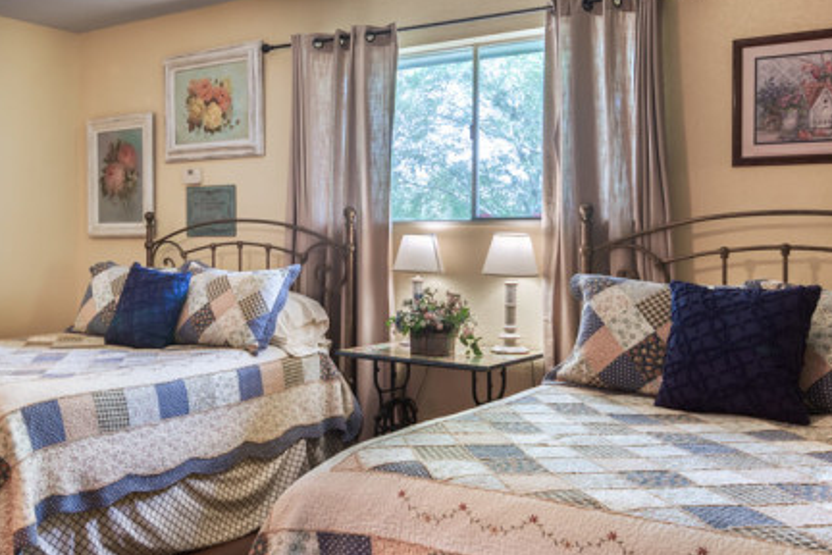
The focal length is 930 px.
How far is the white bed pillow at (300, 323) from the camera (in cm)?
441.0
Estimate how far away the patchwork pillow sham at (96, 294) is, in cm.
450.0
